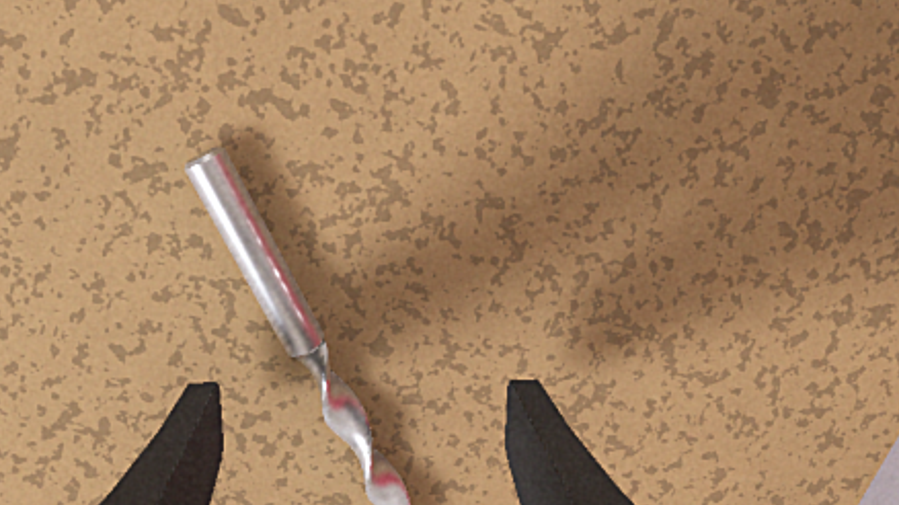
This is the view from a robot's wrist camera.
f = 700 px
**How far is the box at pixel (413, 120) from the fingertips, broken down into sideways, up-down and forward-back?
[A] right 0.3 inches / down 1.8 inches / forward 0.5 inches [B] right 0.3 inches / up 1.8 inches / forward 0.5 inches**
B

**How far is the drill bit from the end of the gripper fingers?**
0.7 inches

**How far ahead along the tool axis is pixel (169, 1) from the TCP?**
0.4 inches

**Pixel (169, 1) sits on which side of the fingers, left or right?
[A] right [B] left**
B

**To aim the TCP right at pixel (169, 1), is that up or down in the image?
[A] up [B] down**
A

